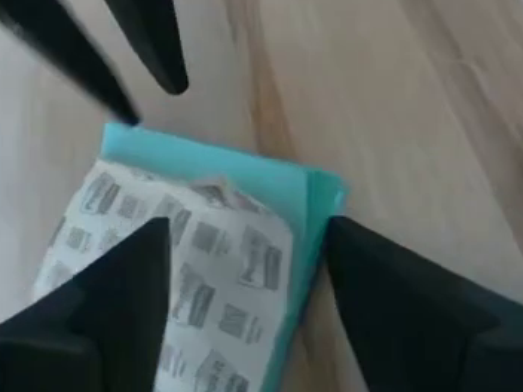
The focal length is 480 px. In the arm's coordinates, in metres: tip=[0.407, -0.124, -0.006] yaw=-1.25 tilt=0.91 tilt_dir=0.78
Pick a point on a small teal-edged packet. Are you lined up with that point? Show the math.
Small teal-edged packet: pixel (190, 255)
Where the gripper would land if lowered vertically: (251, 242)
Gap right in the picture: about -0.010 m
Gap up in the picture: about -0.004 m
Picture right, in the arm's axes = (cos(yaw), sin(yaw)) = (cos(-1.25), sin(-1.25)) = (0.315, -0.949)
Picture up, in the arm's axes = (-sin(yaw), cos(yaw)) = (0.949, 0.315)
Move = gap right * picture right + gap up * picture up = -0.010 * (0.315, -0.949) + (-0.004) * (0.949, 0.315) = (-0.007, 0.008) m
Target = tip + move = (0.407, -0.124) + (-0.007, 0.008) = (0.400, -0.116) m
Length of the move = sqrt((-0.007)^2 + 0.008^2) = 0.011 m
Lined up (within 0.02 m)? 0.011 < 0.02, so yes
